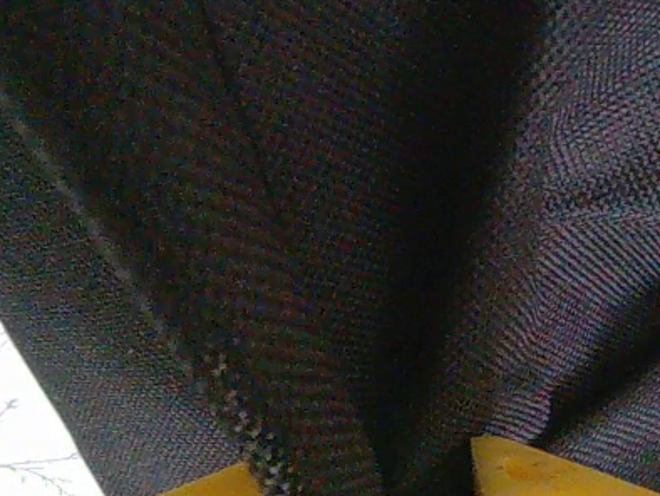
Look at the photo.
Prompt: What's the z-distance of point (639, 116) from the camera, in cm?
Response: 9.9cm

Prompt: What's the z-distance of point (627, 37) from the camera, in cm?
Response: 9.2cm

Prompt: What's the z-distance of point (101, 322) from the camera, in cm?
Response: 10.8cm

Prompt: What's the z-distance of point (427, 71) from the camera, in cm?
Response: 10.3cm

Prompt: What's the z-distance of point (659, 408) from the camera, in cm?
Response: 11.6cm

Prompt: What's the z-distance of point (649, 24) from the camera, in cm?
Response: 9.2cm

